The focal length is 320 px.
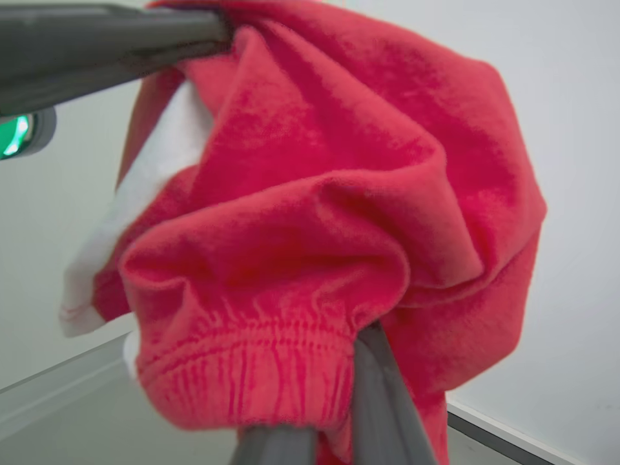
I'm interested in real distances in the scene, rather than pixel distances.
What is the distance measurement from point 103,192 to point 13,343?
13.19 inches

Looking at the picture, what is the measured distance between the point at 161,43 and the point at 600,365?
26.49 inches

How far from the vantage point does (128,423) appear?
661 millimetres

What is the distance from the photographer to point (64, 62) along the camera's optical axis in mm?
89

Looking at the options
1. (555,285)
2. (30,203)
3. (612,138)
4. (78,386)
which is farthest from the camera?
(78,386)

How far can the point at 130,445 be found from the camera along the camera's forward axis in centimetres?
60.7

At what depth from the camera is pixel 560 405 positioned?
0.491 m

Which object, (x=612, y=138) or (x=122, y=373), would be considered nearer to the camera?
(x=612, y=138)

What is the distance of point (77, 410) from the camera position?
67.7 centimetres

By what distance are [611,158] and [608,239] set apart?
115 millimetres

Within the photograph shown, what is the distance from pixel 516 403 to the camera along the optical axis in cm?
54.3

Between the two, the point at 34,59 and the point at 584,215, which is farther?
the point at 584,215

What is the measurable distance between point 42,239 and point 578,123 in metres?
0.920

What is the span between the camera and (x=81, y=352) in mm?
705

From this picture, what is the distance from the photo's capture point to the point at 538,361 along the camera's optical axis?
0.502m

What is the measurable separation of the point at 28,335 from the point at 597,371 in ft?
3.419

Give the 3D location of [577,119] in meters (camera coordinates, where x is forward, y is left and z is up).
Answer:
(0.405, -0.371, 0.159)

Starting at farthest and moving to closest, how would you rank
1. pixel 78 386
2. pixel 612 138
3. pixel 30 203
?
pixel 78 386 → pixel 30 203 → pixel 612 138

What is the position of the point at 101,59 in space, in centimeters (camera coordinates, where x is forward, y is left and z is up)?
(9.2, 5.6, 4.7)

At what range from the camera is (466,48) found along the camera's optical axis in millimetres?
481

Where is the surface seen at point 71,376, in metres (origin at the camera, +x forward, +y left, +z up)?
(0.697, 0.525, -0.317)

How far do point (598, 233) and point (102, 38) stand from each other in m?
0.576

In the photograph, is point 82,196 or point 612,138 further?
point 82,196
